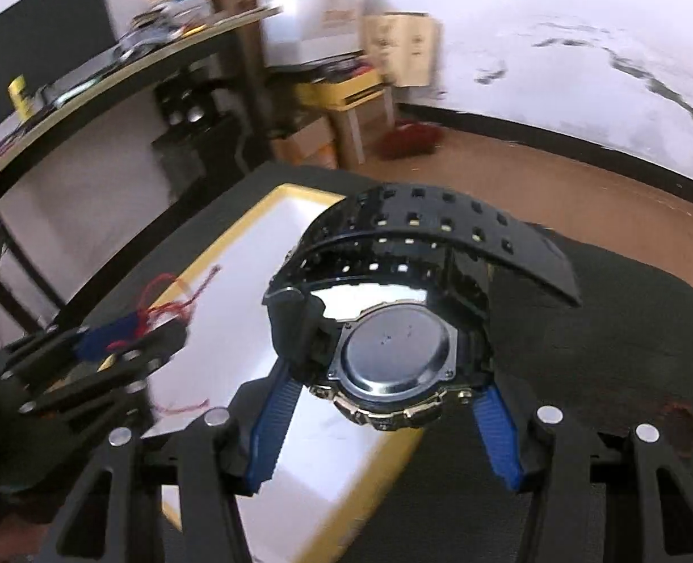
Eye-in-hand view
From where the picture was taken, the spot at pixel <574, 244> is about 14.7 inches away.
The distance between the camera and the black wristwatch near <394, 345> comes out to 4.0 inches.
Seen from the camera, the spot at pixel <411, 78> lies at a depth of 51.9 inches.
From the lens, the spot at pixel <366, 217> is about 3.4 inches away.
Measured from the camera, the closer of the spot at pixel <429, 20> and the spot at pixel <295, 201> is the spot at pixel <295, 201>.
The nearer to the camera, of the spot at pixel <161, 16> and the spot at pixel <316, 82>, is the spot at pixel <161, 16>.
